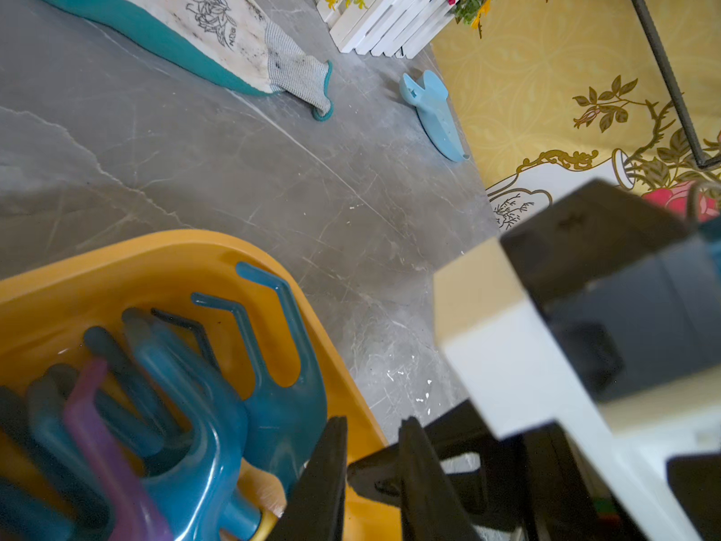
When pixel (291, 438) and pixel (430, 200) are compared by camera distance, the farther is pixel (430, 200).
Seen from the camera, pixel (376, 84) lies at a depth of 39.4 cm.
The depth of pixel (274, 191) is 23.9 cm.
Between pixel (430, 200) and pixel (395, 153), the distance is 7.6 cm.
